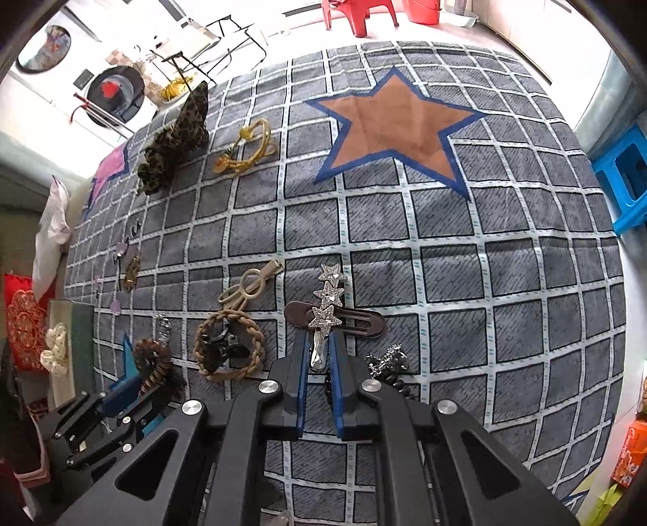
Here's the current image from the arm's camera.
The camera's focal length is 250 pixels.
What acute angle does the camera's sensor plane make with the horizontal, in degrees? About 21 degrees.
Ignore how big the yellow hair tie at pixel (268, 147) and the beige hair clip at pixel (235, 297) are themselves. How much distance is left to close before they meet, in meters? About 0.088m.
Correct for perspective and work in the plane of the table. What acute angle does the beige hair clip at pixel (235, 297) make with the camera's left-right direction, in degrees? About 35 degrees.
